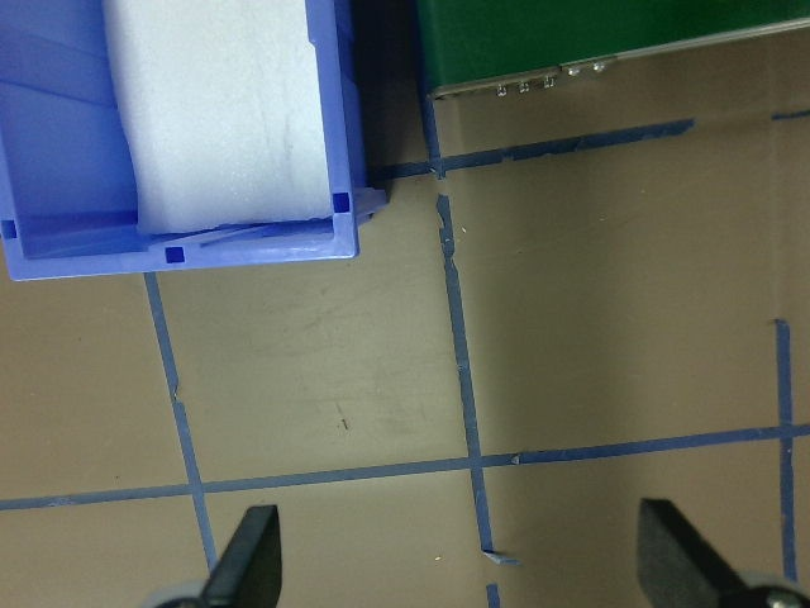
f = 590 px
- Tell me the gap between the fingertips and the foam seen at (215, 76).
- 34.8 centimeters
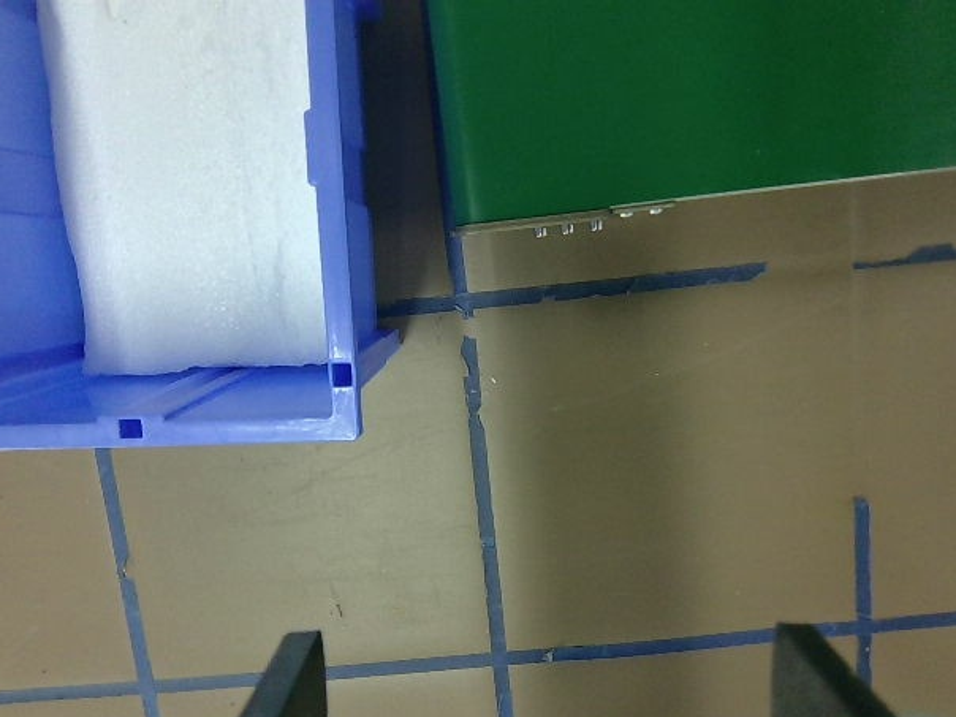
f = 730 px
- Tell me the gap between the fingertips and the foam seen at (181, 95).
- 35.8 centimeters
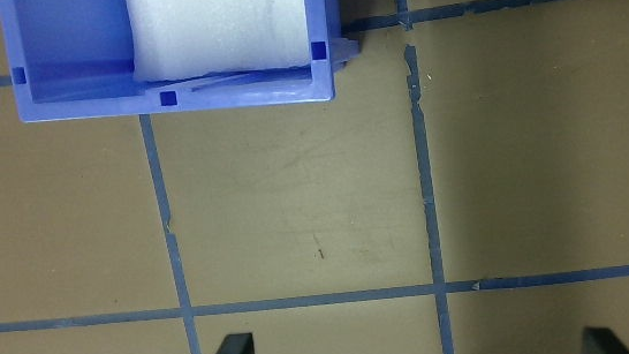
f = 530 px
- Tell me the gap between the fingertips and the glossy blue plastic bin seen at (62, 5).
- 33.3 centimeters
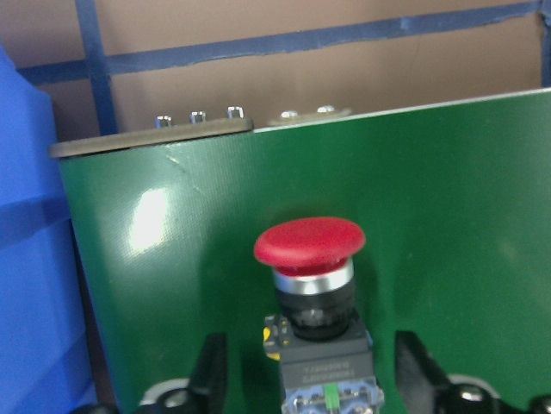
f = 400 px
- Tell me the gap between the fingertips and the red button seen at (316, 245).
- 5.0 centimeters
